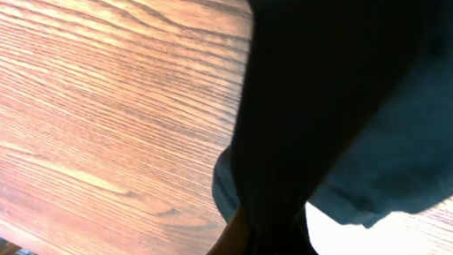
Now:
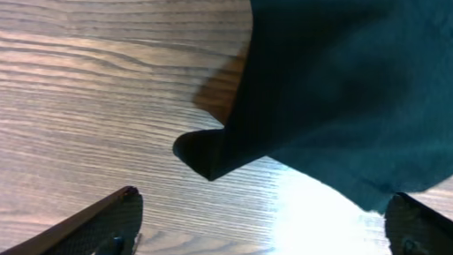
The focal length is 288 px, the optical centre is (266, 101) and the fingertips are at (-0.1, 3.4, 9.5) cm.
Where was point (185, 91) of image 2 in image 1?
[218, 65]
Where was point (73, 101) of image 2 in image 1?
[89, 55]
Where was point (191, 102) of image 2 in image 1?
[223, 80]
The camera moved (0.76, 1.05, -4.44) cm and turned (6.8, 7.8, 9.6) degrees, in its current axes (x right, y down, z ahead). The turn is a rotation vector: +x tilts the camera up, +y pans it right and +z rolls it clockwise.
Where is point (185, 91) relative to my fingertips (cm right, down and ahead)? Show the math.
In image 1: (218, 65)
Lens distortion: small
With the camera's turn undone = (218, 65) rotated by (-6.8, -7.8, -9.6) degrees = (174, 111)
Disparity in y = 111 - 91 = 20 px
Pixels from centre = 111 - 101 = 10 px
Depth = (focal length × move down - pixels from centre × move ahead) / disparity = (288 × 1.05 - 10 × (-4.44)) / 20 = (302.4 - (-44.4)) / 20 = 346.8 / 20 = 17.3 cm
Right of the camera = (x - centre x) × depth / focal length = (185 - 266) × 17.3 / 288 = -4.9 cm
Down from the camera = (y - centre y) × depth / focal length = (91 - 101) × 17.3 / 288 = -0.6 cm
Offset = (right, down, depth) - fingertips = (-4.9, -0.6, 17.3) - (-0.1, 3.4, 9.5) = (-4.8, -4.0, 7.8) cm
Between the fingers? no
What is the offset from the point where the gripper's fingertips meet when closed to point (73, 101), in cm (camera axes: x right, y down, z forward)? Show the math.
In image 1: (89, 55)
Lens distortion: small
With the camera's turn undone = (89, 55) rotated by (-6.8, -7.8, -9.6) degrees = (28, 123)
Disparity in x = 28 - 73 = -45 px
Pixels from centre = 28 - 266 = -238 px
Depth = (focal length × move right - pixels from centre × move ahead) / disparity = (288 × 0.76 - (-238) × (-4.44)) / (-45) = (218.88 - 1056.72) / (-45) = -837.84 / (-45) = 18.6 cm
Right of the camera ≈ -12.6 cm
Down from the camera ≈ 0.0 cm
Offset = (right, down, depth) - fingertips = (-12.6, 0.0, 18.6) - (-0.1, 3.4, 9.5) = (-12.5, -3.4, 9.1) cm
Between the fingers? no
